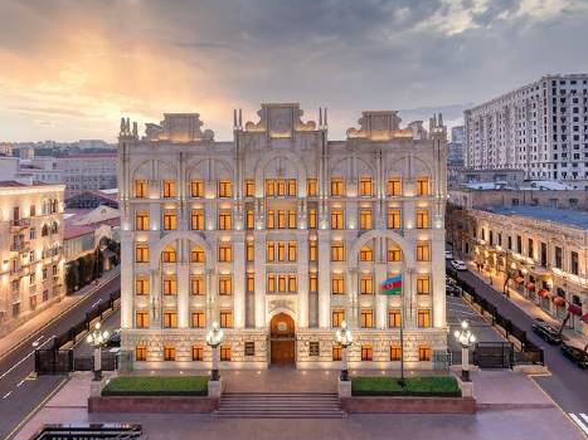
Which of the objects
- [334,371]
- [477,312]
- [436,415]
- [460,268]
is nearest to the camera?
[436,415]

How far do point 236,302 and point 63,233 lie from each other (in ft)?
127

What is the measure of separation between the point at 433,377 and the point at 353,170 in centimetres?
1838

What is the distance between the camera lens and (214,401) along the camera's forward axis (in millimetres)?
35364

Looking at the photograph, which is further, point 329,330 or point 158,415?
point 329,330

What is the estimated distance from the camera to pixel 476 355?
142 ft

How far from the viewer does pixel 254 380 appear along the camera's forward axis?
3935cm

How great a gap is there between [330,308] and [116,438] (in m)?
19.5

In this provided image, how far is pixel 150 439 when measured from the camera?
31.5 metres

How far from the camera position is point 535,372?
4168 cm

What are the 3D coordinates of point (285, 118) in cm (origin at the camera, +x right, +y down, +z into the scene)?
(-80, -906, 4259)

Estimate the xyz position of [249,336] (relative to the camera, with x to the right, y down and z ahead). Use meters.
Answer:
(-3.89, 10.26, 41.90)

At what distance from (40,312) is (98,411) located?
31.1 m

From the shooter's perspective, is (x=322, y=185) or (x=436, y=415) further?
(x=322, y=185)

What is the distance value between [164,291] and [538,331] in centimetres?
3932

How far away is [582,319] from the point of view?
47257 millimetres

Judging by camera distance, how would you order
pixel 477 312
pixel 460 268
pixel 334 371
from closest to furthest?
pixel 334 371, pixel 477 312, pixel 460 268

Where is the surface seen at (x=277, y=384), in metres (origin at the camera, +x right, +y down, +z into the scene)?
(-1.34, 13.32, 38.61)

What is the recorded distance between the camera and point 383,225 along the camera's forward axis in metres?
42.1

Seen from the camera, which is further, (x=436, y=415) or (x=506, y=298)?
(x=506, y=298)

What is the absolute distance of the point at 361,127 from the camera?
43216 millimetres

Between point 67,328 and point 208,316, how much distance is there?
2314 cm

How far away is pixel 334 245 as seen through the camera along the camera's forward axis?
42.4 meters
